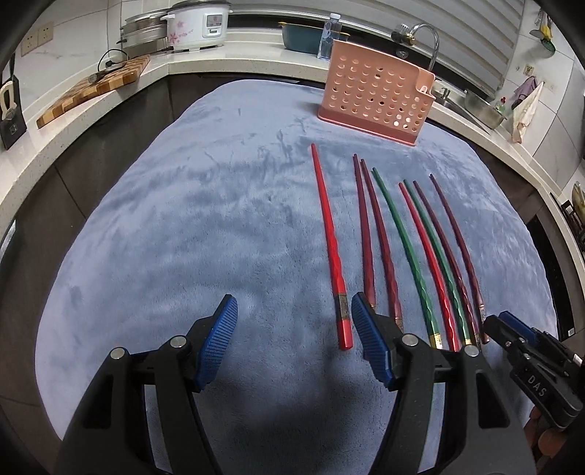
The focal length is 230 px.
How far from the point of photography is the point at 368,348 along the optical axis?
8.8 cm

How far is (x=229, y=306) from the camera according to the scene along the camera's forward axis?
0.355ft

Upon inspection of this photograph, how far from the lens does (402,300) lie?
0.523 feet

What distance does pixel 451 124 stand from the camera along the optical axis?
0.482 m

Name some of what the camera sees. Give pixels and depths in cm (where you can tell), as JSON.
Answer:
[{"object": "wooden cutting board", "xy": [95, 87]}, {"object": "rice cooker", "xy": [197, 24]}, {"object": "faucet", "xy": [436, 44]}, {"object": "pink perforated utensil holder", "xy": [376, 91], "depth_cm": 27.8}, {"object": "blue-grey cloth", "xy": [182, 219], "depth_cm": 17.1}]

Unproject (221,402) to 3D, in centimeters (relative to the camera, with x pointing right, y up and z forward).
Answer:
(-4.3, -9.9, 10.3)

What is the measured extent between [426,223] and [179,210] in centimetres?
24.7

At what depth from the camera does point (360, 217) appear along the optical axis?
0.670ft

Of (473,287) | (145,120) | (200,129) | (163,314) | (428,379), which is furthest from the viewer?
(145,120)

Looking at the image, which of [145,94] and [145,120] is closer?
[145,94]

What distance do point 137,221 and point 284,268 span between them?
0.135 m

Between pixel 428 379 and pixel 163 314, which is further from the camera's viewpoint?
pixel 163 314

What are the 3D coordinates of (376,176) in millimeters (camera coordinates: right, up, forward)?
(99, 72, 248)

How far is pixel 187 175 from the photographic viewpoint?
0.207 meters

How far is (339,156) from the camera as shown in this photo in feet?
0.871

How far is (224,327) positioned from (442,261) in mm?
200

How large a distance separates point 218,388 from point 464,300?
0.709 ft

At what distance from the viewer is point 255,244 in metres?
0.169
